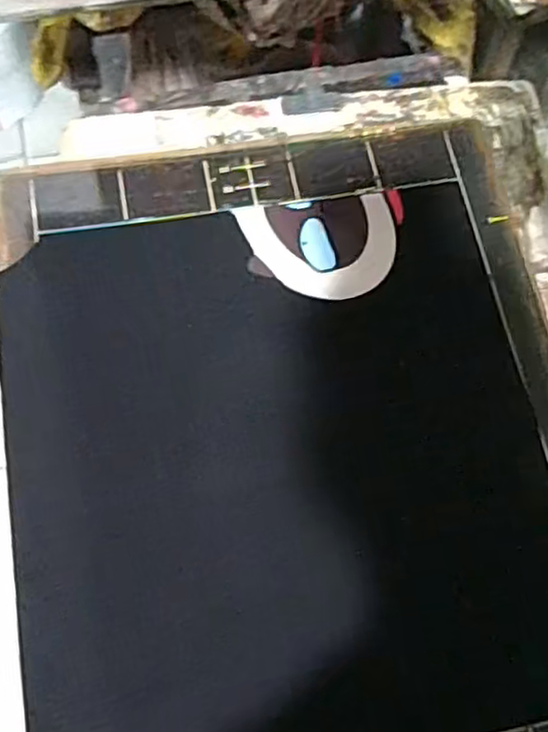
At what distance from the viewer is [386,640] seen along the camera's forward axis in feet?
2.080

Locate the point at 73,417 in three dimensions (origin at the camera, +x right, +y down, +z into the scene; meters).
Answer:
(-0.205, 0.061, 0.672)

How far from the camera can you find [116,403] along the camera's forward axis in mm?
690

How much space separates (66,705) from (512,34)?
126.6cm

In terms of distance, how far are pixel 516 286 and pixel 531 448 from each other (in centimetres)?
19.4

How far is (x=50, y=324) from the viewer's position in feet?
2.293

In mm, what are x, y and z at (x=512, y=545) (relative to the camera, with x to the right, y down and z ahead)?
(251, 193, 657)

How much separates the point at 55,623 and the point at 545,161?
77.5cm

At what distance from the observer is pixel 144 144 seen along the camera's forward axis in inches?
31.77

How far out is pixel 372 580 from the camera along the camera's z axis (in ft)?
2.154

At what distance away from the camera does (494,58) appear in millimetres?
1247

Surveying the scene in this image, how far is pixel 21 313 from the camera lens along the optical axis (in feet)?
2.295

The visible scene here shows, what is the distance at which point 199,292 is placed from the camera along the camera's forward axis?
0.740 meters

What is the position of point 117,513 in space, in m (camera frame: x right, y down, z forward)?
(-0.158, 0.157, 0.655)

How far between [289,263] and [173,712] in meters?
0.484

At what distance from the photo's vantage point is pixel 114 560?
64.0 centimetres
